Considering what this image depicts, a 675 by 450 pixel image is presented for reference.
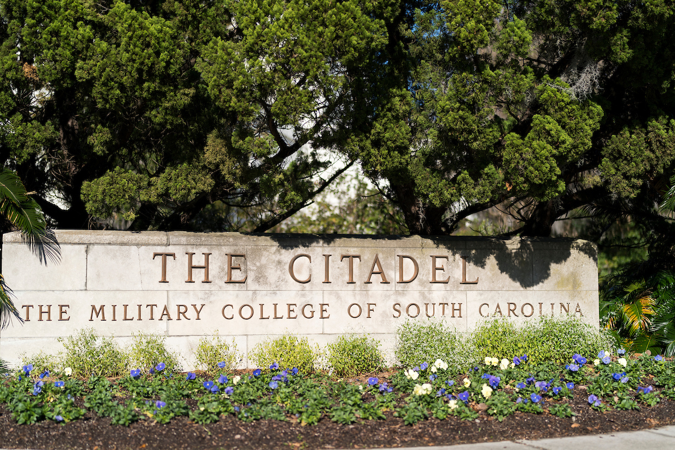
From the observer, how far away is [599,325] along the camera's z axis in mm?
7992

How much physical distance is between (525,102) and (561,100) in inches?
19.0

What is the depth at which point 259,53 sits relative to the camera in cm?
594

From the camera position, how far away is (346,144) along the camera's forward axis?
646cm

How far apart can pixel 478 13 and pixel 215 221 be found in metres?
5.89

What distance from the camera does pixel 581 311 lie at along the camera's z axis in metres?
7.78

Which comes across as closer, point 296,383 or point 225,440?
point 225,440

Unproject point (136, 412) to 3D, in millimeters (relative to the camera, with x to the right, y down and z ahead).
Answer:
(-1708, 1593, 4707)

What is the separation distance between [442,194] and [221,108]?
2.88m

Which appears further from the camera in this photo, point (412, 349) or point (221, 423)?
point (412, 349)

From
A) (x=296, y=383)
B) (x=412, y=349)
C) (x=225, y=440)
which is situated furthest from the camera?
(x=412, y=349)

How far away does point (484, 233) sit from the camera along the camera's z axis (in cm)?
1136

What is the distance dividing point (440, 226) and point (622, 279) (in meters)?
3.33

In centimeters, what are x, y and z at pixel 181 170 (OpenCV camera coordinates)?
(-187, -65, 665)

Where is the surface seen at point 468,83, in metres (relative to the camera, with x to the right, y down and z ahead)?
(1.47, -1.59, 6.21)

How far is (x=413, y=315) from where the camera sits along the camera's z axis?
729cm

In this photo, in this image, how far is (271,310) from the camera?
6.97 m

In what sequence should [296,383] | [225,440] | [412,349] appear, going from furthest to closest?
[412,349] > [296,383] > [225,440]

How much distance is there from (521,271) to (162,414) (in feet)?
16.7

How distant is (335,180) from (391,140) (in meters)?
4.41

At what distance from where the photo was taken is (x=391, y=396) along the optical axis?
5090 millimetres

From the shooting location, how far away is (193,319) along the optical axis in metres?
6.80

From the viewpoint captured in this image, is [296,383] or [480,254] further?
[480,254]
